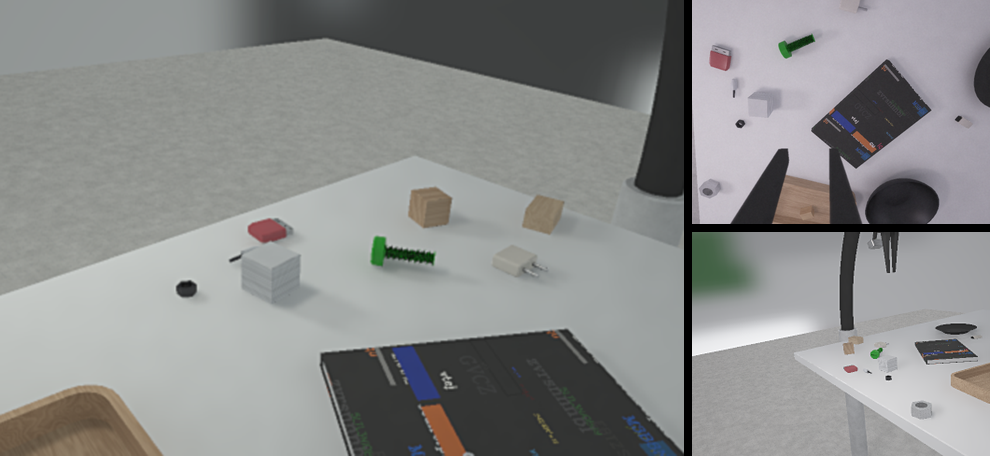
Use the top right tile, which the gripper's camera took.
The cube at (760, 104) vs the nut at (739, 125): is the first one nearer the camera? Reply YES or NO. YES.
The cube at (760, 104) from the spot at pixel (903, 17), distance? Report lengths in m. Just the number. 0.313
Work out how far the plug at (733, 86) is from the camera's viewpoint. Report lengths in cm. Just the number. 33.8
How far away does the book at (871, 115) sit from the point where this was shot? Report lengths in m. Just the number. 0.386
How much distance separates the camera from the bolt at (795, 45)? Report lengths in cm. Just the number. 30.8
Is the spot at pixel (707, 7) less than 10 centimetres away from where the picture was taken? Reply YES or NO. NO.
